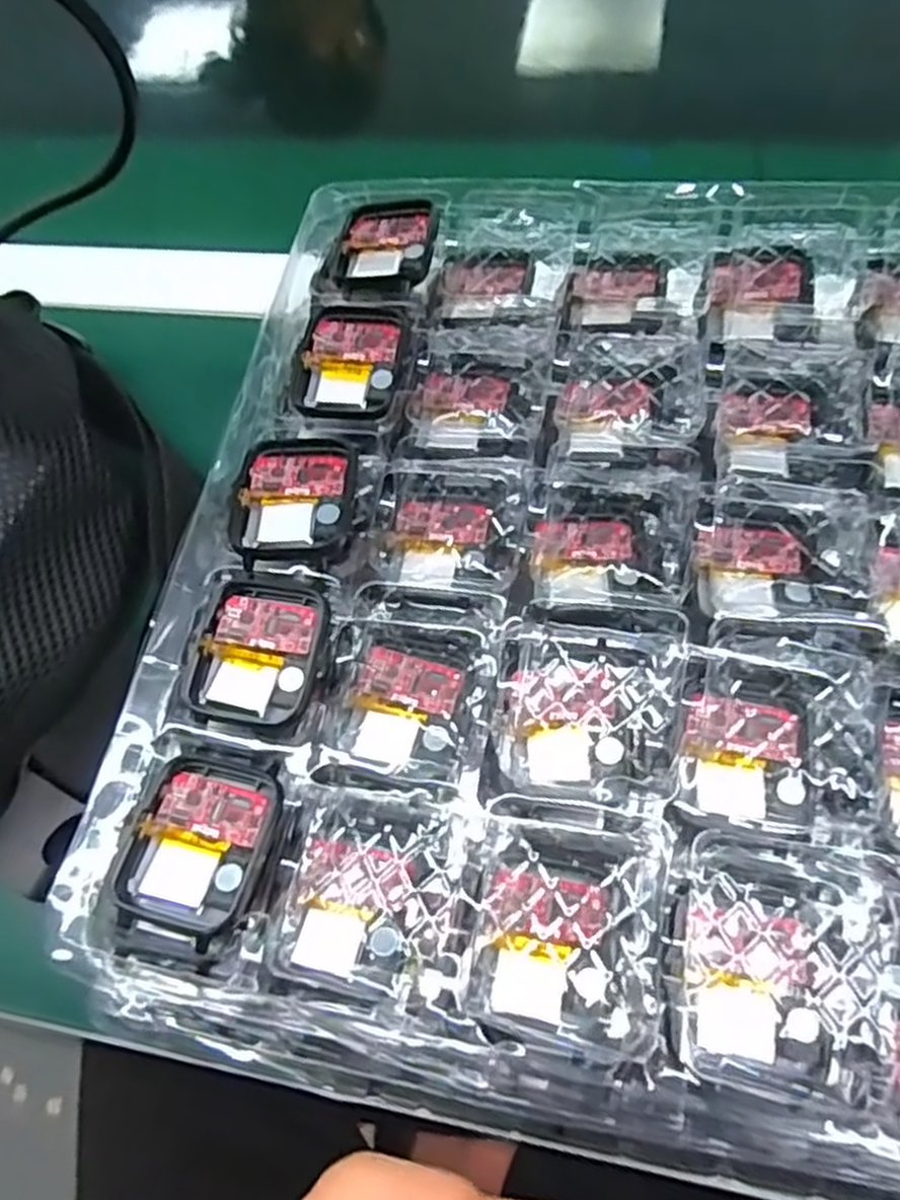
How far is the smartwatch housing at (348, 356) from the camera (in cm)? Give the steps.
Endpoints: (298, 363), (403, 363)
Real span ≈ 3.7 cm
Span in pixels = 403 - 298 = 105 px
Focal length ≈ 780 px
Distance = focal length × real span / span in pixels = 780 × 3.7 / 105 = 27.5 cm
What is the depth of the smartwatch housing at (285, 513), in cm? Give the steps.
Endpoints: (231, 508), (353, 508)
Real span ≈ 3.9 cm
Span in pixels = 353 - 231 = 122 px
Distance = focal length × real span / span in pixels = 780 × 3.9 / 122 = 24.9 cm
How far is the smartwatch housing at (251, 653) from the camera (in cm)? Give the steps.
Endpoints: (277, 584), (241, 723)
Real span ≈ 4.3 cm
Span in pixels = √((277 - 241)² + (723 - 584)²) = 144 px
Distance = focal length × real span / span in pixels = 780 × 4.3 / 144 = 23.3 cm
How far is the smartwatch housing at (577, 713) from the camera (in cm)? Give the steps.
Endpoints: (494, 714), (677, 713)
Real span ≈ 5.1 cm
Span in pixels = √((677 - 494)² + (714 - 713)²) = 183 px
Distance = focal length × real span / span in pixels = 780 × 5.1 / 183 = 21.7 cm
